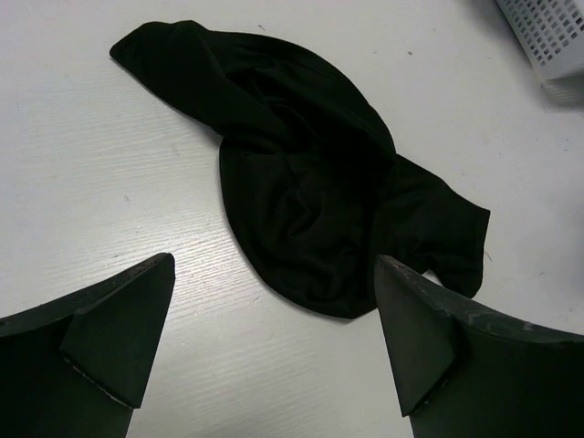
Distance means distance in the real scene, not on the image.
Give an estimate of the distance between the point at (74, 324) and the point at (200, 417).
Approximately 23.4 cm
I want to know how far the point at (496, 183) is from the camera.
Approximately 45.0 cm
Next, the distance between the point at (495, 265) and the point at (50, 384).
Approximately 44.2 cm
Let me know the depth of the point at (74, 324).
Approximately 8.1 cm
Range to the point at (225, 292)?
Approximately 31.2 cm
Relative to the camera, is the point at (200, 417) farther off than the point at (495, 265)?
No
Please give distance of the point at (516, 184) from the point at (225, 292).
Approximately 39.5 cm
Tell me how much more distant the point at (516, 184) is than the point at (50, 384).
Approximately 38.5 cm
